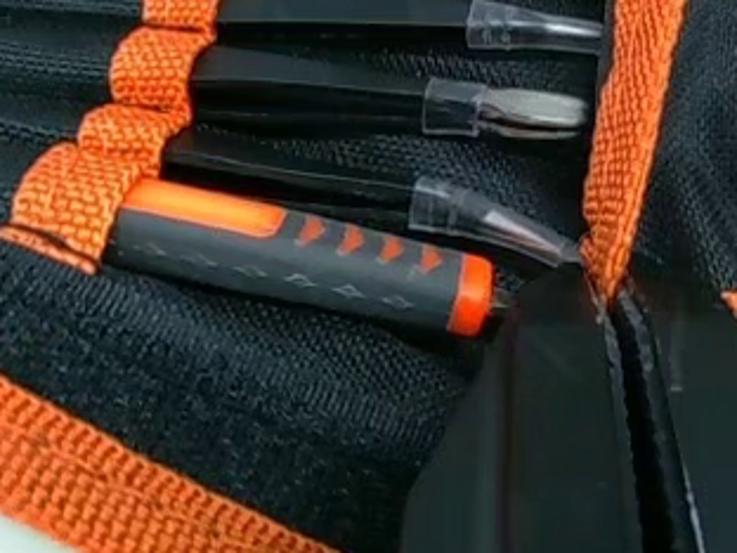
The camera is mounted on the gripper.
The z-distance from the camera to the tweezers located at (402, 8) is 12 centimeters.
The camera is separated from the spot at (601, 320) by 8 centimeters.
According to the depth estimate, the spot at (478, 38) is 12 centimeters from the camera.
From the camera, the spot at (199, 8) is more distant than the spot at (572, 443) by 6 centimeters.
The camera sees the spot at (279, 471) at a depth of 10 centimeters.
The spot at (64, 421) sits 10 centimeters from the camera.
